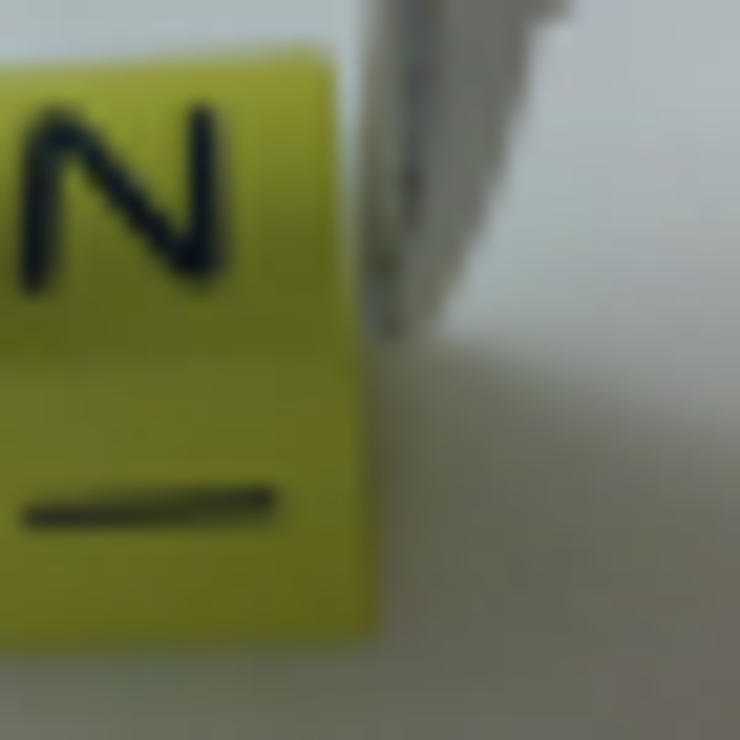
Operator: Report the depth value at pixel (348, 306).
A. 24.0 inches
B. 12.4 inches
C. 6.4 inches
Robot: C
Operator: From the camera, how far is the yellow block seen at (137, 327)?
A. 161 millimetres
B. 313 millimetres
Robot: A
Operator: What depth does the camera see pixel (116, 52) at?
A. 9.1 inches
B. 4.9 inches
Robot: A
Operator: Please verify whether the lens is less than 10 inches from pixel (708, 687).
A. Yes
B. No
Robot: A
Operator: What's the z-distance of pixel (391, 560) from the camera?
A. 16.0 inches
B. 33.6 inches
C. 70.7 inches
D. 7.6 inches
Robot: D
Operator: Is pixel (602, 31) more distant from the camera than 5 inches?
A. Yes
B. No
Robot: A
